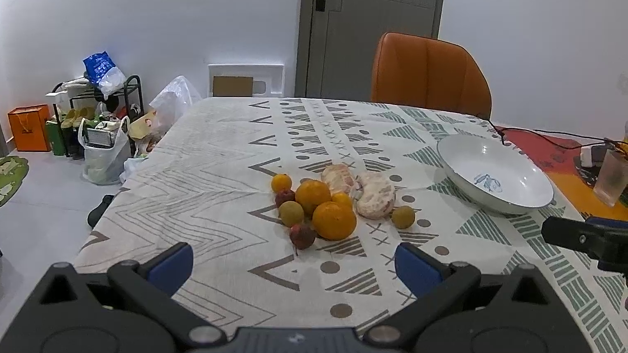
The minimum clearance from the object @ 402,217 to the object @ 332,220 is 51 millimetres.
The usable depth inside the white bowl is 33 millimetres.
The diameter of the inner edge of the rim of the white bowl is 192 millimetres.
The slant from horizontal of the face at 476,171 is 4 degrees.
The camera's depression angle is 33 degrees.
